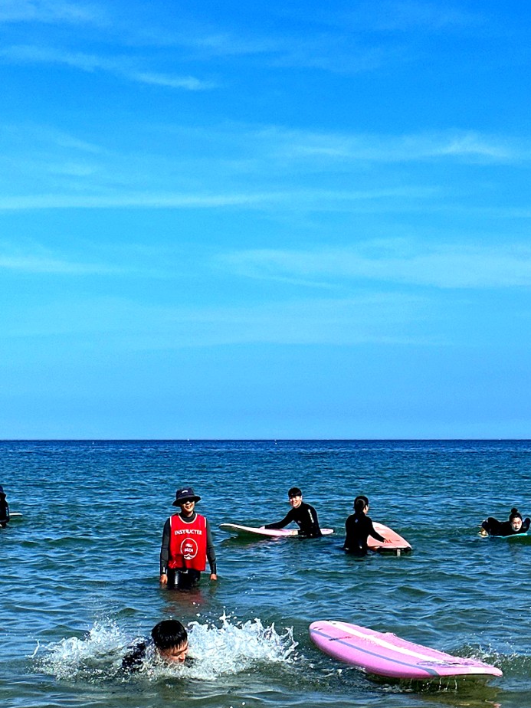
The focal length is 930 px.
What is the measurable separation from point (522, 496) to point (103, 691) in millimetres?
29971

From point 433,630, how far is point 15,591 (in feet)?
21.1

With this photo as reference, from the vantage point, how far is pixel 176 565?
13.6 m

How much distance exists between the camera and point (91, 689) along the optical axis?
8646 mm

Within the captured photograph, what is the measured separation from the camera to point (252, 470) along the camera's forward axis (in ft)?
204

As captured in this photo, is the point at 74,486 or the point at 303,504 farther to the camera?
the point at 74,486

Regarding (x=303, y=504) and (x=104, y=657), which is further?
(x=303, y=504)

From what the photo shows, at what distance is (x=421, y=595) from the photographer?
45.8ft

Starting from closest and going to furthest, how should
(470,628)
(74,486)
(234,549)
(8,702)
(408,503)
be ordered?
(8,702), (470,628), (234,549), (408,503), (74,486)

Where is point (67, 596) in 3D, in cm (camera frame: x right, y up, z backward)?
(-297, -365, -1372)

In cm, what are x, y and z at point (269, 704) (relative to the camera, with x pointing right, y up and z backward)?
(4, -316, -823)

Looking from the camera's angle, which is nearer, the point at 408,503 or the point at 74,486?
the point at 408,503

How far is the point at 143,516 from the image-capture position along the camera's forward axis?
2690cm

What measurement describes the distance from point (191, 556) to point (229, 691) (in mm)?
4960

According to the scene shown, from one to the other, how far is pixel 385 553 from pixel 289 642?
7.97 meters

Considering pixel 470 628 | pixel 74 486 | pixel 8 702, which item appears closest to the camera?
pixel 8 702

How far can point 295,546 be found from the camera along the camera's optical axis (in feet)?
64.4

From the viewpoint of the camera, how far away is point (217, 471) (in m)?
60.7

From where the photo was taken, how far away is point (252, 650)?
396 inches

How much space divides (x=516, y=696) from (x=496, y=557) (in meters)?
9.96

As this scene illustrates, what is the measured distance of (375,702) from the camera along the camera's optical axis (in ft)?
27.6

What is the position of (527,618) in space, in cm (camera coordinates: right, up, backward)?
(347, -351, -1228)

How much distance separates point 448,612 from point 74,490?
27.9 m
